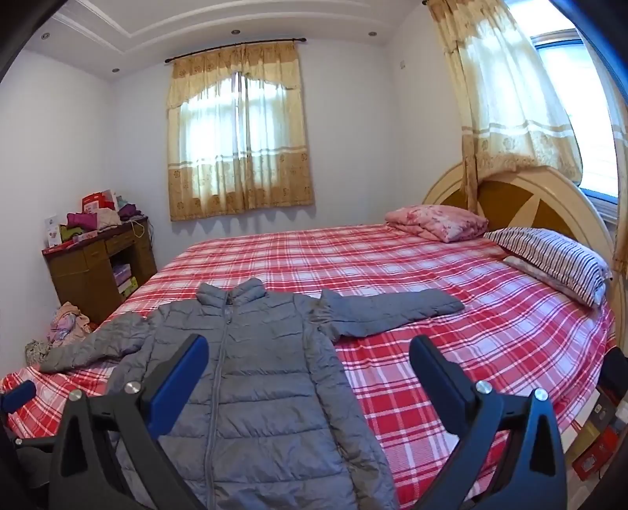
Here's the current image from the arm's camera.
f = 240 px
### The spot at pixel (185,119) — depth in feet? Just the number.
6.3

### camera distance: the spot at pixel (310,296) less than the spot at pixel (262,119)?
Yes.

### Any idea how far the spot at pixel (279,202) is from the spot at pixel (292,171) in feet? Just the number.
1.1

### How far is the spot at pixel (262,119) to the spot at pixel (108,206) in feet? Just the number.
6.0

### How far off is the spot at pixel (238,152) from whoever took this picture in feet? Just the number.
6.9

